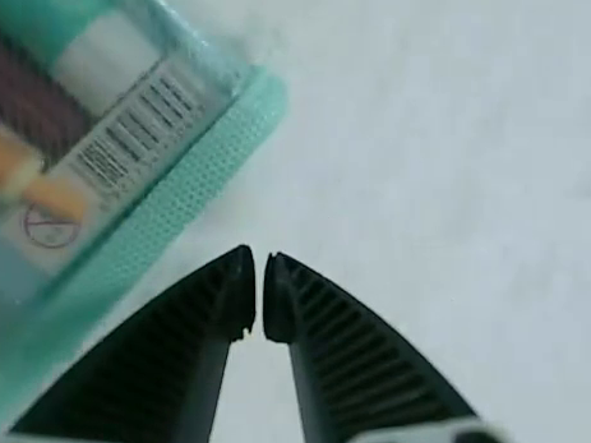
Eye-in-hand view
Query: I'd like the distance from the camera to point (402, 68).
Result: 0.175 m or so.
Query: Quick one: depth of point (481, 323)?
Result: It's about 0.205 m away.
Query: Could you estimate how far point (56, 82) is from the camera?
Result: Around 0.137 m.
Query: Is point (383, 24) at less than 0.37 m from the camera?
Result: Yes.
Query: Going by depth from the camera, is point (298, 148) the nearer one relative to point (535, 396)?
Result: Yes.
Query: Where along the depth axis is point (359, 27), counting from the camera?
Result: 0.169 m or so.
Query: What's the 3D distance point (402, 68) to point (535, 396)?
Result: 0.130 m or so.
